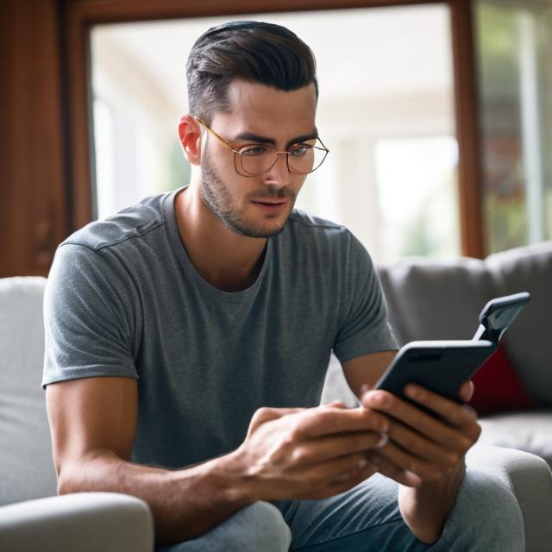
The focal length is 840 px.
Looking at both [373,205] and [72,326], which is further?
[373,205]

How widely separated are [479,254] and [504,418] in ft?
4.54

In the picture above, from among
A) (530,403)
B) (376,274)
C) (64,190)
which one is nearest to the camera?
(376,274)

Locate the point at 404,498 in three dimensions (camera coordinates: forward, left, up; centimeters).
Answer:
(133, -20, -35)

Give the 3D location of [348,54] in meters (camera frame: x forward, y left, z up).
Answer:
(7.30, -0.62, 1.92)

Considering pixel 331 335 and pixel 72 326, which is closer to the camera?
pixel 72 326

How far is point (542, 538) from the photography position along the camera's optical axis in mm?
1570

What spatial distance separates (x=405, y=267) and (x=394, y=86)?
6.09 metres

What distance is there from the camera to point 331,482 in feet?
3.81

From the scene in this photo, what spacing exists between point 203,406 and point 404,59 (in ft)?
21.6

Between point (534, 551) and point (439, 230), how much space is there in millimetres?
7810

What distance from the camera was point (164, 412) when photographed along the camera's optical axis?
1.46 meters

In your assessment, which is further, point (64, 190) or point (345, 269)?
point (64, 190)

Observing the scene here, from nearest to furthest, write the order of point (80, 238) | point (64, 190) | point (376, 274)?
1. point (80, 238)
2. point (376, 274)
3. point (64, 190)

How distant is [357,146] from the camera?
939 centimetres

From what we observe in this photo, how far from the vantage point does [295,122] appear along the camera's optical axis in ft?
4.95

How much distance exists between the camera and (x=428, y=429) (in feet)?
3.72

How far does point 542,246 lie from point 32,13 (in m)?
2.41

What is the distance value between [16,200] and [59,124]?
0.38m

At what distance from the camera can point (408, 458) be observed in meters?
1.17

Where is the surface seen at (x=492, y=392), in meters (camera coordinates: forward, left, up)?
(2.58, -0.66, -0.35)

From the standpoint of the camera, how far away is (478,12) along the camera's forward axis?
3730 mm

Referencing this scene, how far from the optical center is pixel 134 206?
1.60m
